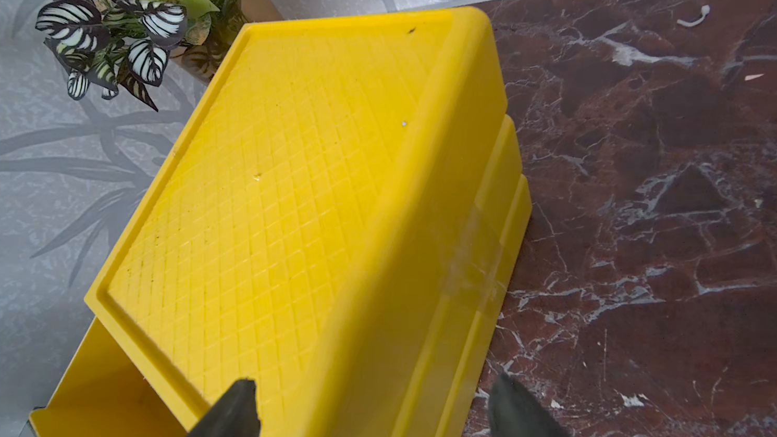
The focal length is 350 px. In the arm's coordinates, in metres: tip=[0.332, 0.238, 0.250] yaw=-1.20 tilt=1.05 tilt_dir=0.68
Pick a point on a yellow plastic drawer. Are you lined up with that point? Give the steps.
Yellow plastic drawer: at (309, 264)
Spot straight below the gripper: (518, 402)
Error right in the image ≈ -0.042 m
Error up in the image ≈ 0.046 m
Image right, in the arm's axes = (cos(yaw), sin(yaw)) = (cos(-1.20), sin(-1.20)) = (0.362, -0.932)
Image up, in the arm's axes = (-sin(yaw), cos(yaw)) = (0.932, 0.362)
Move = error right × image right + error up × image up = -0.042 × (0.362, -0.932) + 0.046 × (0.932, 0.362) = (0.028, 0.056) m
Target = tip + move = (0.332, 0.238) + (0.028, 0.056) = (0.360, 0.294) m
Distance to move = √(0.028² + 0.056²) = 0.063 m
Lined up (within 0.02 m)? 0.063 ≥ 0.02, so no
